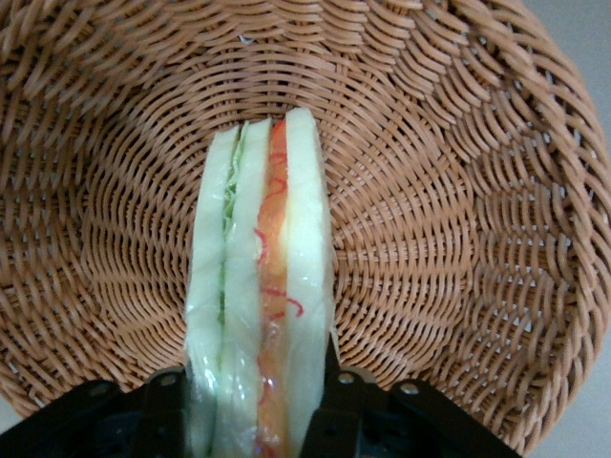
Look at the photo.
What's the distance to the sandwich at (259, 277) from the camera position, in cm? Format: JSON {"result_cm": 12.3}
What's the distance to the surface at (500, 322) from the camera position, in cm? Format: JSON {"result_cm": 17.8}
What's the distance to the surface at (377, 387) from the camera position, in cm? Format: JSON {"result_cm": 11.5}
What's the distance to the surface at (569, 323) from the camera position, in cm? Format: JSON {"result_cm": 15.0}
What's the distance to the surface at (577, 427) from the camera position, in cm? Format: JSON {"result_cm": 22.8}
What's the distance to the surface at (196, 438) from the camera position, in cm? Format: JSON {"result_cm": 10.9}
